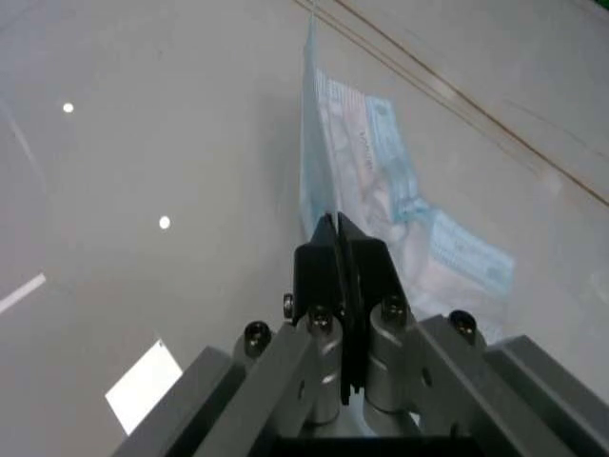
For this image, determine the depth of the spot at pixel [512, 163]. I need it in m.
0.207 m
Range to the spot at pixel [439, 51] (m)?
0.256 m
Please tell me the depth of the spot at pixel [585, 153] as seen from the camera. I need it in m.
0.231 m
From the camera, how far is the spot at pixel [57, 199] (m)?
0.132 m
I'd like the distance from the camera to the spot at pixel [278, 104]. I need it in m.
0.187 m
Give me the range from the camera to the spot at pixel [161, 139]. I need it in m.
0.158 m
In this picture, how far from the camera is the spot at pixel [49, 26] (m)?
0.178 m
